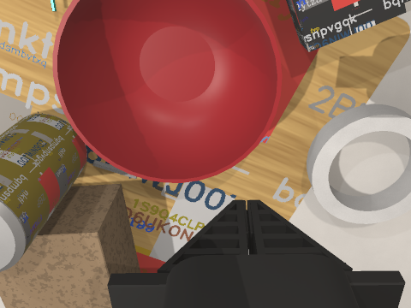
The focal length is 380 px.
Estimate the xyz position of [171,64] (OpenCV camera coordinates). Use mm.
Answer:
(-26, -69, 296)

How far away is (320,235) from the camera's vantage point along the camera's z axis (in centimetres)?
36.8

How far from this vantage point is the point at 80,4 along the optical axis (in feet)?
0.762

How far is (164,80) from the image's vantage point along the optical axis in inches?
11.89

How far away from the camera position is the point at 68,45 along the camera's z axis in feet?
0.824

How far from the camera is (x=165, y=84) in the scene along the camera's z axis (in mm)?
303

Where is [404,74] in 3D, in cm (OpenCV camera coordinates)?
(15.8, -6.3, 29.4)

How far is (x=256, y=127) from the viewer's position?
0.885 ft

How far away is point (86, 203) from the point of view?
0.325 meters

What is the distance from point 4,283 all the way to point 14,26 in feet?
0.668

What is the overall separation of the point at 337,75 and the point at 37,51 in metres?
0.236

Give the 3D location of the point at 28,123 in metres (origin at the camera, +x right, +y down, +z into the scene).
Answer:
(-0.137, -0.024, 0.300)

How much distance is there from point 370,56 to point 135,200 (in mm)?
238

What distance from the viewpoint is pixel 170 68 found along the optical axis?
0.298m

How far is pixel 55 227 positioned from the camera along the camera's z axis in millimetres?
298

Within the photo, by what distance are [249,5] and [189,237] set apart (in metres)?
0.232
